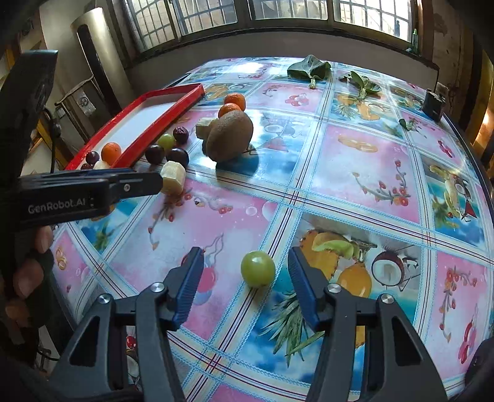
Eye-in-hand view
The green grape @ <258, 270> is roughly 21 millimetres across.
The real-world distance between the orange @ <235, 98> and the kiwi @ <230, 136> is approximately 99 millimetres.
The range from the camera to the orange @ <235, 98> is 234 millimetres.
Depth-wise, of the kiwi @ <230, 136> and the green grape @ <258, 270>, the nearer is the green grape.
